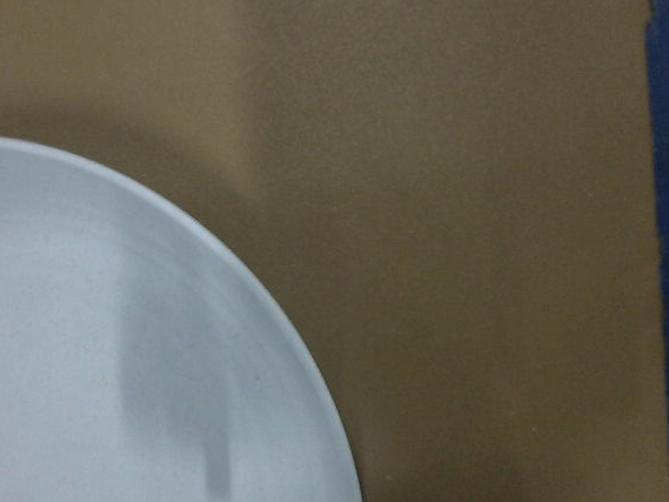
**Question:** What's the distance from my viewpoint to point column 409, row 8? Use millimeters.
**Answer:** 174

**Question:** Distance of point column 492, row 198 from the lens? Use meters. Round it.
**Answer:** 0.17

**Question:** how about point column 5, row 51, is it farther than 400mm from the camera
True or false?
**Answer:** false

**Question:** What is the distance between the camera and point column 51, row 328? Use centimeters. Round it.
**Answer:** 18

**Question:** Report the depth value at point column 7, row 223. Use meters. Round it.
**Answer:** 0.17

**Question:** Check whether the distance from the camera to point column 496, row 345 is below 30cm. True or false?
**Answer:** true

